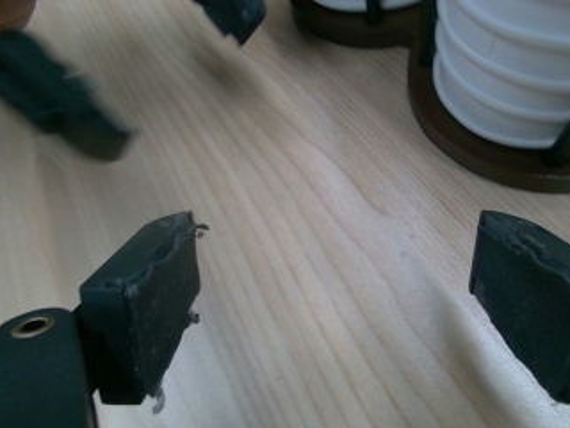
Question: How far is the cups at (531, 81) from me, looking through this camera?
(A) 4.9 cm
(B) 23.2 cm
(C) 10.6 cm
(D) 50.5 cm
Answer: (C)

Question: How far is point (268, 284) from me, looking through this camera?
(A) 23.3 cm
(B) 15.3 cm
(C) 35.7 cm
Answer: (B)

Question: How far is point (75, 209) from me, looking through this camera?
(A) 20.0 cm
(B) 11.9 cm
Answer: (A)

Question: How far is point (193, 113) from me, looking through this camera?
(A) 20.5 cm
(B) 5.7 cm
(C) 38.9 cm
(D) 10.8 cm
Answer: (A)

Question: How far is point (373, 200) from me, looking through this camera?
(A) 15.5 cm
(B) 10.4 cm
(C) 4.7 cm
(D) 7.0 cm
Answer: (A)

Question: How far is point (301, 368) from me, looking through this camera?
(A) 13.6 cm
(B) 19.8 cm
(C) 9.3 cm
Answer: (A)

Question: What's nearer the camera in this picture, point (48, 370) or point (300, 227)?
(A) point (300, 227)
(B) point (48, 370)
Answer: (B)

